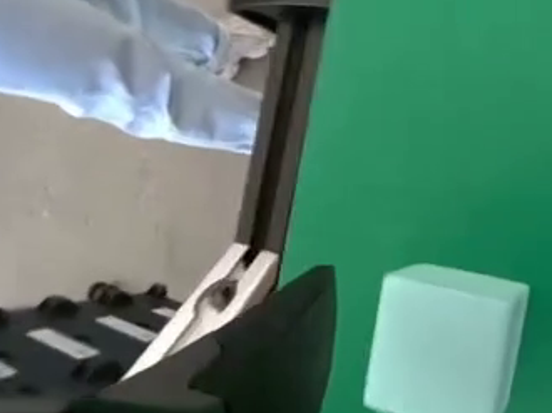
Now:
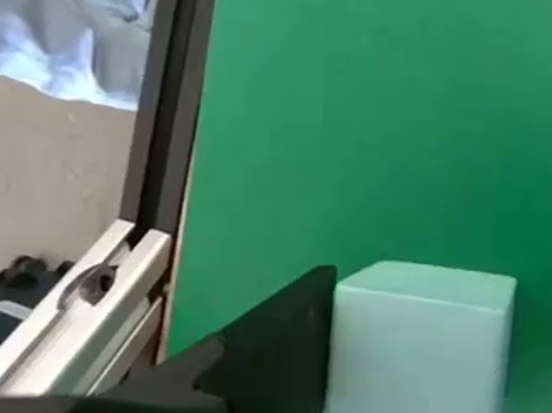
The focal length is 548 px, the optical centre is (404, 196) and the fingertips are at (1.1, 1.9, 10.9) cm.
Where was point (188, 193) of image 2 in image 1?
[291, 221]
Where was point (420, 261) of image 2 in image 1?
[453, 266]
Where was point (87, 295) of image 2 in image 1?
[214, 304]
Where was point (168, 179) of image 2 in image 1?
[276, 211]
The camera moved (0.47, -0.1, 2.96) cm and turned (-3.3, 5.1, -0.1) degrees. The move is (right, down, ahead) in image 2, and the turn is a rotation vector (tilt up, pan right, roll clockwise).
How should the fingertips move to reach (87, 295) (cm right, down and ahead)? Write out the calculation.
In image 1: (214, 304)
Lens distortion: small
Without the rotation = (214, 304) rotated by (3.3, -5.1, 0.1) degrees = (159, 274)
Shift in x = 159 - 87 = 72 px
Pixels from centre = 159 - 404 = -245 px
Depth = (focal length · move right - pixels from centre · move ahead) / shift = (548 · 0.47 - (-245) · 2.96) / 72 = (257.56 - (-725.2)) / 72 = 982.76 / 72 = 13.6 cm
Right of the camera = (x - centre x) · depth / focal length = (87 - 404) · 13.6 / 548 = -7.9 cm
Down from the camera = (y - centre y) · depth / focal length = (295 - 196) · 13.6 / 548 = 2.5 cm
Offset = (right, down, depth) - fingertips = (-7.9, 2.5, 13.6) - (1.1, 1.9, 10.9) = (-9.0, 0.6, 2.7) cm
Between the fingers? no
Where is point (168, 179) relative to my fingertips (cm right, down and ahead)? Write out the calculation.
In image 1: (276, 211)
Lens distortion: small
Without the rotation = (276, 211) rotated by (3.3, -5.1, 0.1) degrees = (223, 179)
Shift in x = 223 - 168 = 55 px
Pixels from centre = 223 - 404 = -181 px
Depth = (focal length · move right - pixels from centre · move ahead) / shift = (548 · 0.47 - (-181) · 2.96) / 55 = (257.56 - (-535.76)) / 55 = 793.32 / 55 = 14.4 cm
Right of the camera = (x - centre x) · depth / focal length = (168 - 404) · 14.4 / 548 = -6.2 cm
Down from the camera = (y - centre y) · depth / focal length = (179 - 196) · 14.4 / 548 = -0.4 cm
Offset = (right, down, depth) - fingertips = (-6.2, -0.4, 14.4) - (1.1, 1.9, 10.9) = (-7.3, -2.3, 3.5) cm
Between the fingers? no
